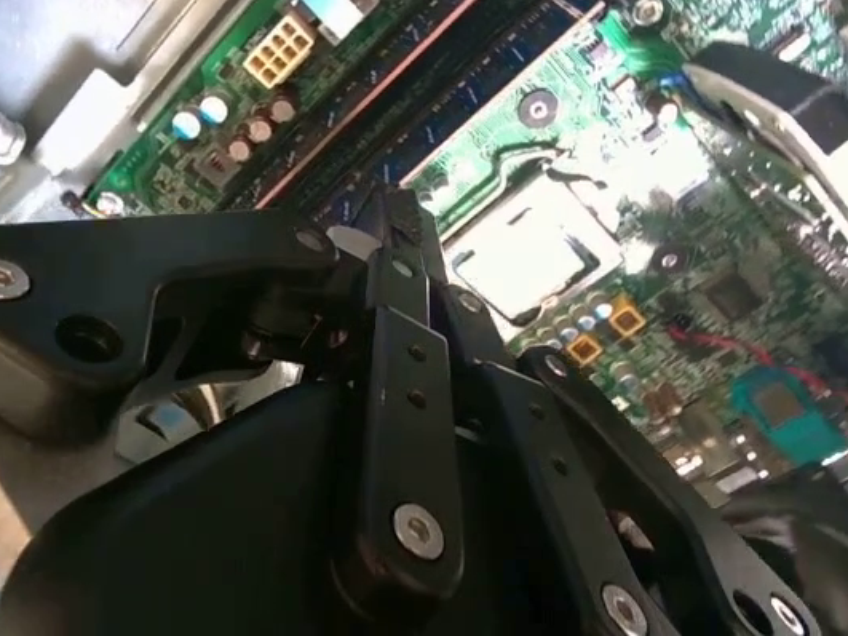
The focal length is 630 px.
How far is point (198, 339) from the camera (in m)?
0.10
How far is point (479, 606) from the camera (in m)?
0.07
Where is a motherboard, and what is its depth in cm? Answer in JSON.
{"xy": [633, 237], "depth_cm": 21.4}
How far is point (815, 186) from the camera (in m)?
0.12
